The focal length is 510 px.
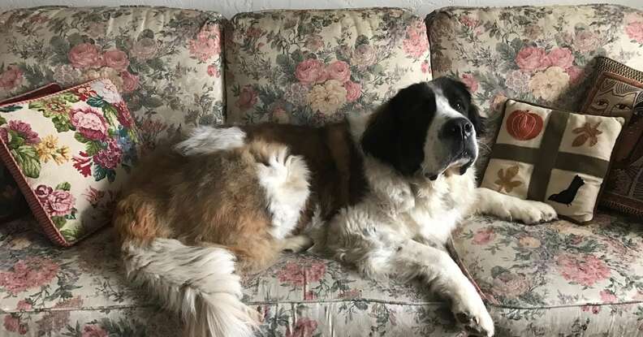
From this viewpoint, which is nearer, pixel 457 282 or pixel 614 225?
pixel 457 282

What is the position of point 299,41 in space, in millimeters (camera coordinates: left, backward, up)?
(92, -2188, 544)

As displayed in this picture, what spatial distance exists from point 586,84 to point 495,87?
0.39 metres

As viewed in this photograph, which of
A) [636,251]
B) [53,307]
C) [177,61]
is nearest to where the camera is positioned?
[53,307]

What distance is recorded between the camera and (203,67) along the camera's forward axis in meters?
2.19

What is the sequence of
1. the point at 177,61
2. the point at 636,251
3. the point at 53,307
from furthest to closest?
the point at 177,61 → the point at 636,251 → the point at 53,307

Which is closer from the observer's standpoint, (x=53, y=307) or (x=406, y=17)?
(x=53, y=307)

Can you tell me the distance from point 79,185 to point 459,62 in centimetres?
161

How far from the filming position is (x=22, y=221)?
1916 millimetres

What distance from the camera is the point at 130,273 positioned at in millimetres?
1546

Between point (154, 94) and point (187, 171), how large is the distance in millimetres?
563

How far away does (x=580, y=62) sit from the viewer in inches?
87.2

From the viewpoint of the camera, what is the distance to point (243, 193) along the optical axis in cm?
174

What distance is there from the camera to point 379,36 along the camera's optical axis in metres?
2.20

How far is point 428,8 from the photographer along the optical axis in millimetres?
2594

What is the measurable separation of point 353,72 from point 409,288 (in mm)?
1001

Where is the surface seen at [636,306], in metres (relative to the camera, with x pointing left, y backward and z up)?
(-0.91, -1.47, -0.40)

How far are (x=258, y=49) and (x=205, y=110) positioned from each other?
35 centimetres

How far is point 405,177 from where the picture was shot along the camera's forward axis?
184 cm

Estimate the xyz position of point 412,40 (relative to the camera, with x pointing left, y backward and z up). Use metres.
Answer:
(-0.40, -2.22, 0.56)

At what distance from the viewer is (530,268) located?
5.26ft

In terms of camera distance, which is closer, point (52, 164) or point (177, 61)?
point (52, 164)

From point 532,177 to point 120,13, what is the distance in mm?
1883
